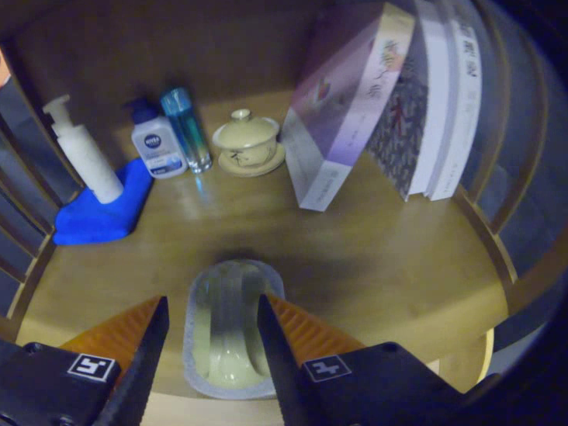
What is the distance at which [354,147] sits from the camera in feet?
0.656

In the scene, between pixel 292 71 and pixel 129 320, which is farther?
pixel 292 71

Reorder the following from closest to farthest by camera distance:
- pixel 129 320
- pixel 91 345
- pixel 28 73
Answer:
pixel 91 345 → pixel 129 320 → pixel 28 73

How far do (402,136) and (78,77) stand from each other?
406 mm

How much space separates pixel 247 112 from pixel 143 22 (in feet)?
0.633

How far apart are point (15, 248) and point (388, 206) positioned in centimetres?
44.1

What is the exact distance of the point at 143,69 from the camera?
0.732 ft

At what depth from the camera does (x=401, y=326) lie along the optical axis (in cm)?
15.8

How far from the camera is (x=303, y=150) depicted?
0.260 m

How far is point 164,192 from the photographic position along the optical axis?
1.002 ft

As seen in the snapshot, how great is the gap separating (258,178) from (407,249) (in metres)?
0.200

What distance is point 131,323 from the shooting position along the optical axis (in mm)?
93

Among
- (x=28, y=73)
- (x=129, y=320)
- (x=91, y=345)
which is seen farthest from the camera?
(x=28, y=73)

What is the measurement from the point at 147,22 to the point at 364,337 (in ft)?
1.371

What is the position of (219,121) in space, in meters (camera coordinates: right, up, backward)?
(-0.081, 0.141, -0.307)

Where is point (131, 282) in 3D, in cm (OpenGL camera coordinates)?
(-14.2, -8.1, -20.0)

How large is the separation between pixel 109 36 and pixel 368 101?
1.002 feet

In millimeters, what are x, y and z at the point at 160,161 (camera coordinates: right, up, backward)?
(-163, 79, -298)

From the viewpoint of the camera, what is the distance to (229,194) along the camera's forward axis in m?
0.290

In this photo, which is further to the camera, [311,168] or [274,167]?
[274,167]

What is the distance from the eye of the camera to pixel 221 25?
0.203 meters

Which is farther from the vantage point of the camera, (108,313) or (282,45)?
(282,45)

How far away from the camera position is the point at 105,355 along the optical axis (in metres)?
0.062
